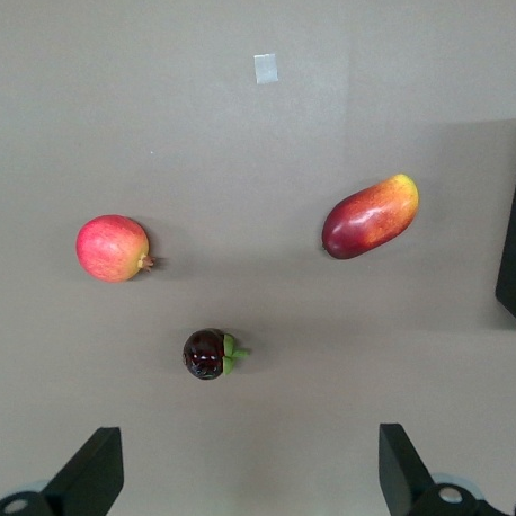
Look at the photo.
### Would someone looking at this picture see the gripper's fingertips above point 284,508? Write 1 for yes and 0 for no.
1

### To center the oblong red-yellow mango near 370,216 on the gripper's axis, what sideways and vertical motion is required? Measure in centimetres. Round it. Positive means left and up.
-11, 9

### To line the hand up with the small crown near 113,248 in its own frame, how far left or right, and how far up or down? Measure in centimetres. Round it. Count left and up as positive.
17, 6

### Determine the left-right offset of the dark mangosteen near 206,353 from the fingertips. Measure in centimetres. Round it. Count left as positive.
8

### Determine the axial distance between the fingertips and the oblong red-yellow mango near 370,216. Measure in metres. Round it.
0.31

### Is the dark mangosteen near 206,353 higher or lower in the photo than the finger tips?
higher

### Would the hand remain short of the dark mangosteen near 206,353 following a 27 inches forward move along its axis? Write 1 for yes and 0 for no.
0

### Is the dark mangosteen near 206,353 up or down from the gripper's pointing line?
down

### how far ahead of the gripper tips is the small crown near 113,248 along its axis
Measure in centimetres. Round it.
32

